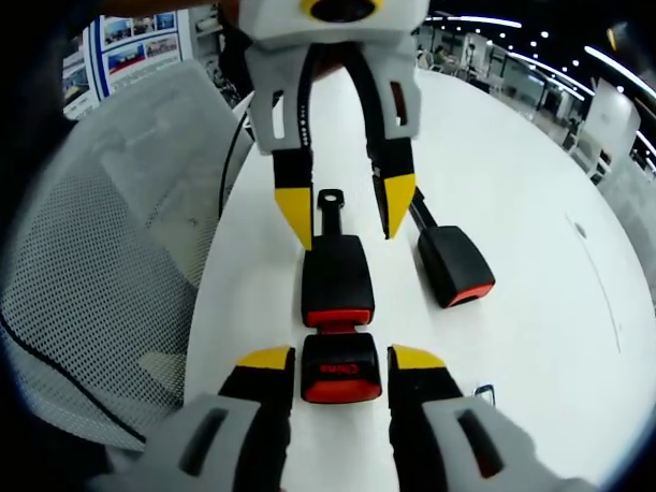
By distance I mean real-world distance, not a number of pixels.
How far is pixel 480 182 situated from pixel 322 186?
23.7cm

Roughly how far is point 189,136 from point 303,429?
336mm

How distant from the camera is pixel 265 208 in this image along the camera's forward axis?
23.4cm

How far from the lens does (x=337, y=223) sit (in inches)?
8.20

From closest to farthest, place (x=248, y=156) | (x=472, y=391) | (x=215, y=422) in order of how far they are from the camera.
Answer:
1. (x=215, y=422)
2. (x=472, y=391)
3. (x=248, y=156)

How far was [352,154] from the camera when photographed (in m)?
0.304

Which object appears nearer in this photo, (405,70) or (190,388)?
(405,70)

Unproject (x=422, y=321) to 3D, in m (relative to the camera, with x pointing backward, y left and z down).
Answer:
(-0.160, -0.074, 0.059)

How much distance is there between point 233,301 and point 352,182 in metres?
0.186

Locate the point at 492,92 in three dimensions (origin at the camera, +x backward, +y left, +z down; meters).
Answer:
(-2.894, -3.322, -3.135)

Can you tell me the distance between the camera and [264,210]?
0.234 meters

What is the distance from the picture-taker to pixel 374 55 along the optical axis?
8.8 cm

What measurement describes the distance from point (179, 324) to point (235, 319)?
68 mm

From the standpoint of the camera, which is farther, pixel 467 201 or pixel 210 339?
pixel 467 201

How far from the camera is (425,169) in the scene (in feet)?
0.938

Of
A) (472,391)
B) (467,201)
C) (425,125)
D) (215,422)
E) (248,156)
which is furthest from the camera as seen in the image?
(425,125)

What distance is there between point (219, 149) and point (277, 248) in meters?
0.196

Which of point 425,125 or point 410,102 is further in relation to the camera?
point 425,125

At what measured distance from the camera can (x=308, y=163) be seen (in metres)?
0.119

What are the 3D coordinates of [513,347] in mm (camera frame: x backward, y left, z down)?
(-136, -165, 90)

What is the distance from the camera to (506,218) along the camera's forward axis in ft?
0.757

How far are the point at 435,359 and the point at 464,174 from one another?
30.1 cm

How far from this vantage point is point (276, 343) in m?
0.152
